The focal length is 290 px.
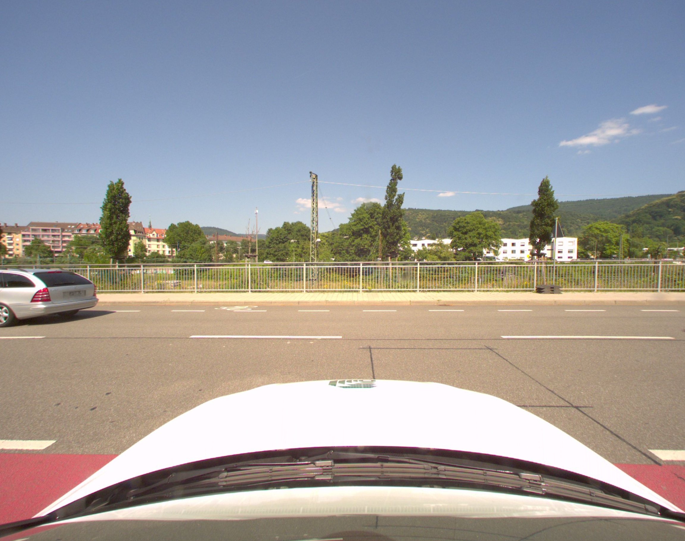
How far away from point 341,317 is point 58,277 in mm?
6974

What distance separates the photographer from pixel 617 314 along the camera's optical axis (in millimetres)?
7277

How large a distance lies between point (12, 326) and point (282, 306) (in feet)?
19.8

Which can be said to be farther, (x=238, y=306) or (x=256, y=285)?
(x=256, y=285)

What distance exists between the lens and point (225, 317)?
24.5 feet

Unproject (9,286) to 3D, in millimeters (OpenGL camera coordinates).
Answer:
(-7920, -376, -7063)

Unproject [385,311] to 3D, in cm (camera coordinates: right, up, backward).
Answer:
(122, -113, -816)

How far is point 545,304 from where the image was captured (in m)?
9.14

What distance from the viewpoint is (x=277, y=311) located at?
327 inches

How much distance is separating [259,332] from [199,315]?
304cm

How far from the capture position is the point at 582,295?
10.4 meters

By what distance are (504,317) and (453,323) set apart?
165 cm

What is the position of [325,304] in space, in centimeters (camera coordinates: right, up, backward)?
(-55, -112, -982)

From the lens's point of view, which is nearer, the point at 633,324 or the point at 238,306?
the point at 633,324

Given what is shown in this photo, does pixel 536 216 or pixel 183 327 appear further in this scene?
pixel 536 216

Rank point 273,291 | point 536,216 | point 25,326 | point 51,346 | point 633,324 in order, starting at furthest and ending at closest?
point 536,216 > point 273,291 > point 25,326 > point 633,324 > point 51,346

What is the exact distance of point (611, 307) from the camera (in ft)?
27.6

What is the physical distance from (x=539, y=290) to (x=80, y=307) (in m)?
15.1

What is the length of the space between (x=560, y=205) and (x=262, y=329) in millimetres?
14244

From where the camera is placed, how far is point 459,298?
1011 centimetres

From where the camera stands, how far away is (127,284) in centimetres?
1553

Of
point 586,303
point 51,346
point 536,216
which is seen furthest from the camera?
point 536,216

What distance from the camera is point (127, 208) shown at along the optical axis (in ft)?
50.3
